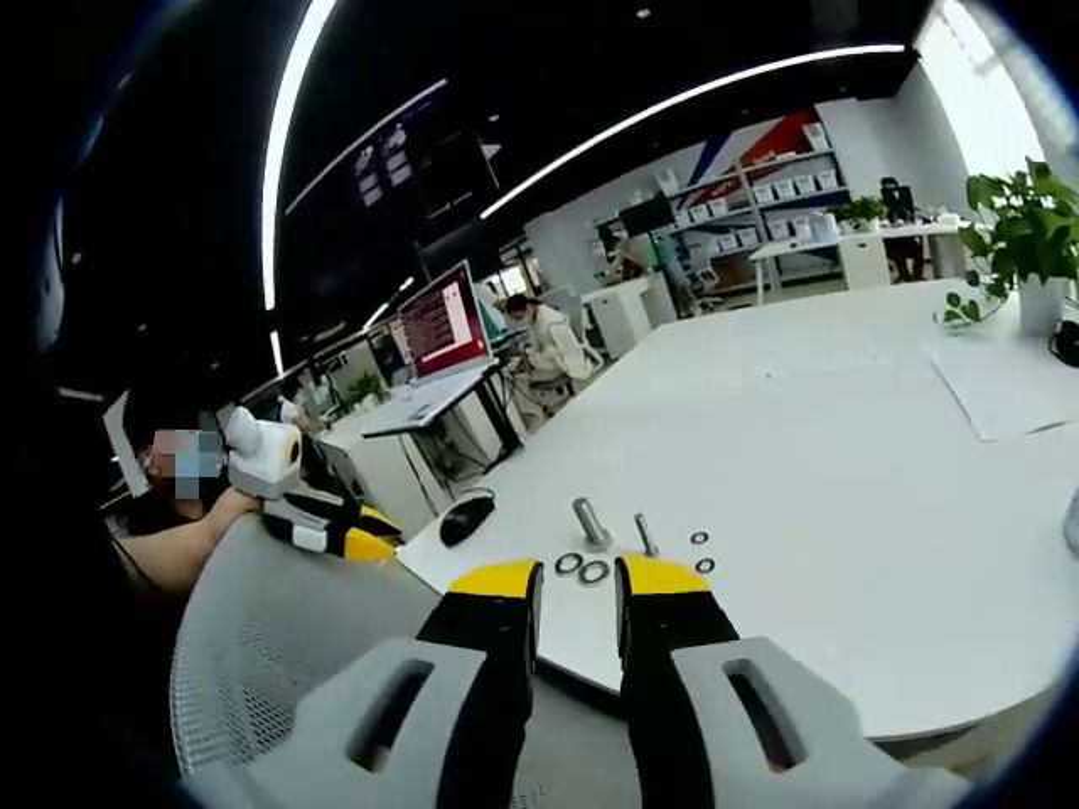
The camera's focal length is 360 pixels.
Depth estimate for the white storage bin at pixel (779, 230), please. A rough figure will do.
3.67 m
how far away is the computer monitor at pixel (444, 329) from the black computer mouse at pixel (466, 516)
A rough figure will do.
0.51 m
